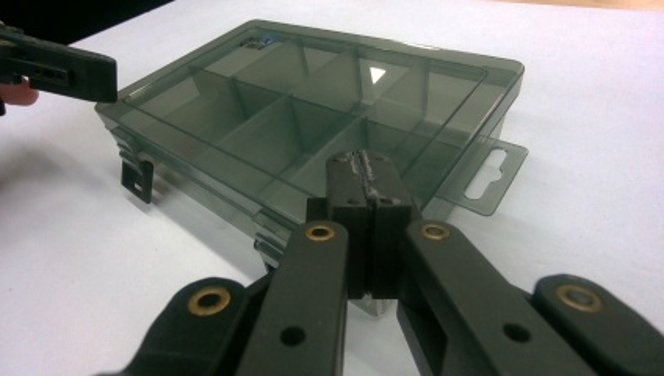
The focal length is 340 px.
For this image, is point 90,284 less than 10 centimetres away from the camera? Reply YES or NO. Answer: NO
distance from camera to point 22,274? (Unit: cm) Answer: 18
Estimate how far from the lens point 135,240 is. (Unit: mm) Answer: 182
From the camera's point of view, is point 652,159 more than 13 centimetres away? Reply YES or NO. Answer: YES
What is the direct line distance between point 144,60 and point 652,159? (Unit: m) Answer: 0.43
